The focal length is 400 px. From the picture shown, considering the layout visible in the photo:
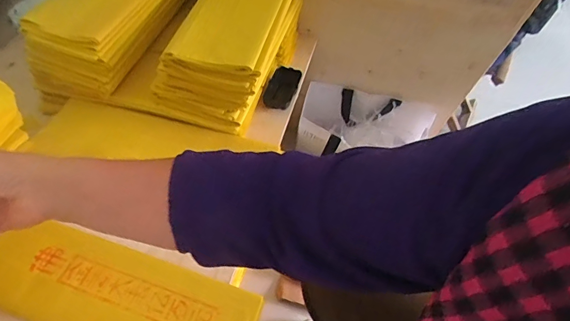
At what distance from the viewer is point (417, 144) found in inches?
10.89

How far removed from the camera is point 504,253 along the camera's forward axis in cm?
19.7

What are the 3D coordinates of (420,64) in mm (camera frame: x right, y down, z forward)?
(311, -222, 997)

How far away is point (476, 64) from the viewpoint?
96.2 centimetres

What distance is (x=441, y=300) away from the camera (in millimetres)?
236

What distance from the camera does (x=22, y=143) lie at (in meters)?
0.552

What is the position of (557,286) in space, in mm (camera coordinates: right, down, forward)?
(117, 56, 184)

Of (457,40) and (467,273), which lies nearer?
(467,273)

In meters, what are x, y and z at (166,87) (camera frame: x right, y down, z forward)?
(-0.180, -0.108, 0.583)

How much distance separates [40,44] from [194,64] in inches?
9.08

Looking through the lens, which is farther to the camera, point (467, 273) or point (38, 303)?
point (38, 303)

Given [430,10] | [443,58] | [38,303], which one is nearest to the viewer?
[38,303]

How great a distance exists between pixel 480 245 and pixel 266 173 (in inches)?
6.93

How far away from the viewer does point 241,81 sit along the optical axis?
52.9 cm

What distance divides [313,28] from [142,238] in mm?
749

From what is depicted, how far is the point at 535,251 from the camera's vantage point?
7.36 inches

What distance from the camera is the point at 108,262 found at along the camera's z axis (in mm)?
487

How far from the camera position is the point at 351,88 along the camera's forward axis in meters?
1.104

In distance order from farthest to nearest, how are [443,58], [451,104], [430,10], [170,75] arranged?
[451,104] > [443,58] > [430,10] > [170,75]

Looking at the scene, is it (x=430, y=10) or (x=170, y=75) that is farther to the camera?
(x=430, y=10)

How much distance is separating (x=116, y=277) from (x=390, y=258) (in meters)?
0.351

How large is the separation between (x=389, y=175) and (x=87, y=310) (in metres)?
0.385

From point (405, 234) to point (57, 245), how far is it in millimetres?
445
